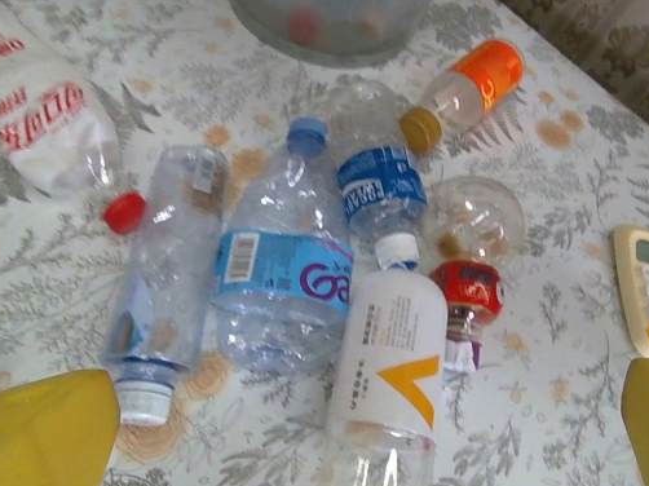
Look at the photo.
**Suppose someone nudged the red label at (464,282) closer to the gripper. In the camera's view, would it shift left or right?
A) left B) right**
A)

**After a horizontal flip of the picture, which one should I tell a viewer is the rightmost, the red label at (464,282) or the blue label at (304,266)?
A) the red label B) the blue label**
B)

